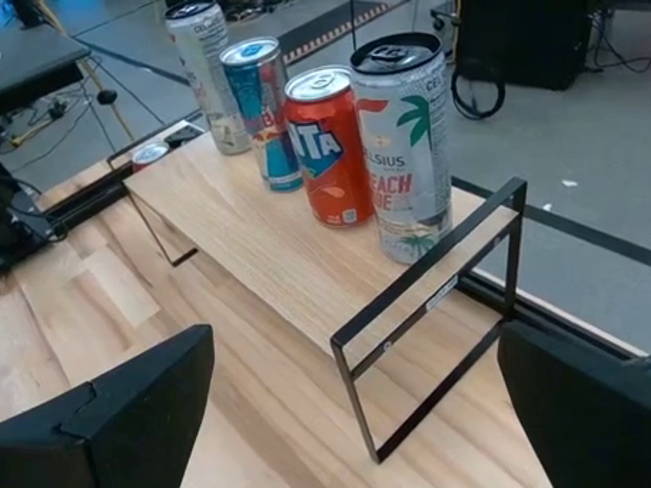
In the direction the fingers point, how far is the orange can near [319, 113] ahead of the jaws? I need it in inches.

9.9

